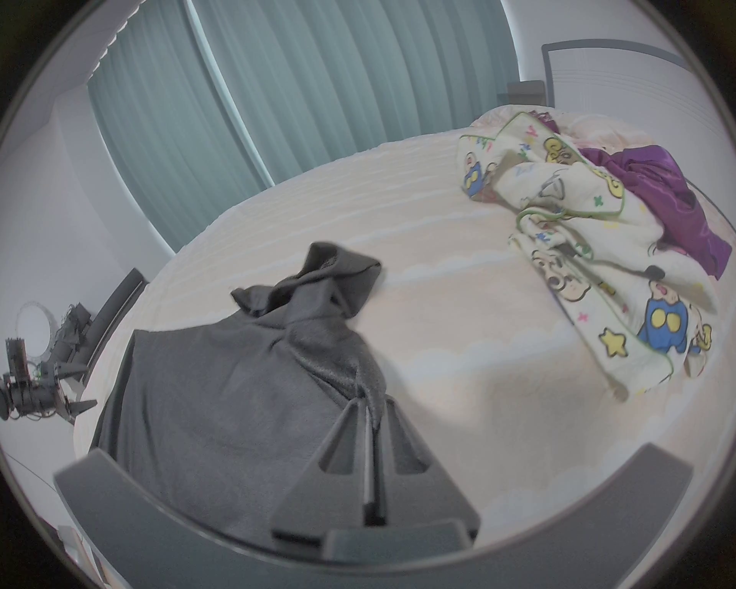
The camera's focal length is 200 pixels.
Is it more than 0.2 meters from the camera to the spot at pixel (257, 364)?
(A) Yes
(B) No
B
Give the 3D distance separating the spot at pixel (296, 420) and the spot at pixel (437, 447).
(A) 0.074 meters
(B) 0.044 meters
A
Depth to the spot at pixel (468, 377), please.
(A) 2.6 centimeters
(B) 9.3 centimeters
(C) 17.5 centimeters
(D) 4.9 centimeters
B
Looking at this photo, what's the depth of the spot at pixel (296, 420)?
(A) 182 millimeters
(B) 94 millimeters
B
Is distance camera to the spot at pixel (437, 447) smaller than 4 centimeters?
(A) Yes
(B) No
B
